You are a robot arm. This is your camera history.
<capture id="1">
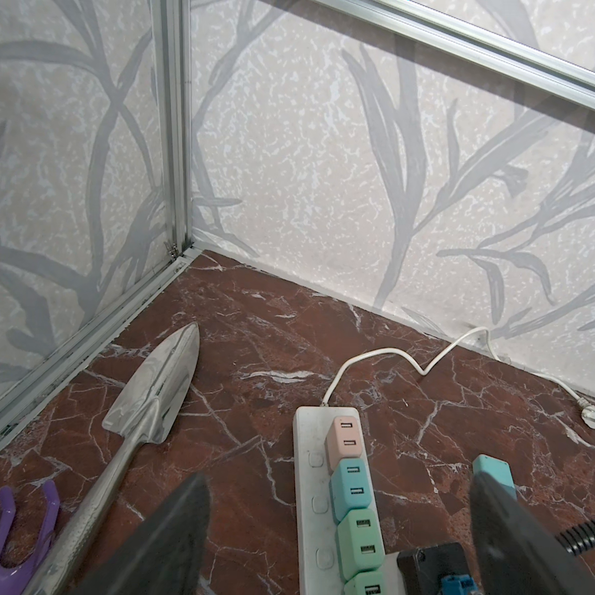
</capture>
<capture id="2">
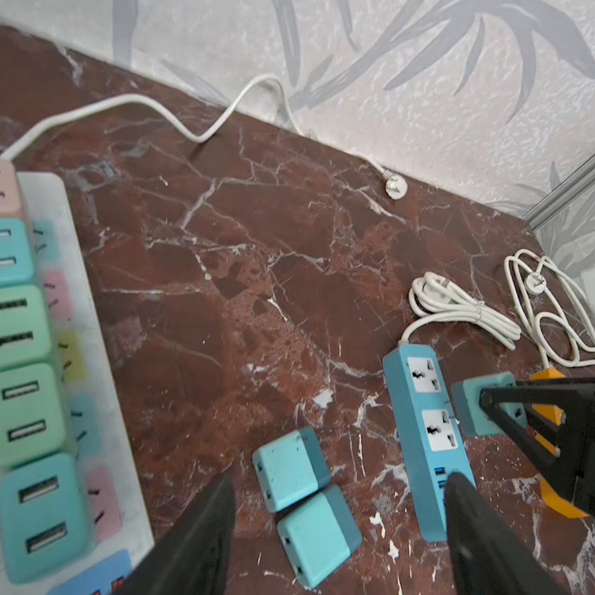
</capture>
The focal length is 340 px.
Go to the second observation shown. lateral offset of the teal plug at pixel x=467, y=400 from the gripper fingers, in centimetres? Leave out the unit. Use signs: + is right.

+10.5

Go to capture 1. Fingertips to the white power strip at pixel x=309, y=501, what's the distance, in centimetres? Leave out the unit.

27.8

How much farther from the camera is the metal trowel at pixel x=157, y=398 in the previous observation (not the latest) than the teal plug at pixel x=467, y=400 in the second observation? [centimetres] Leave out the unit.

10.1

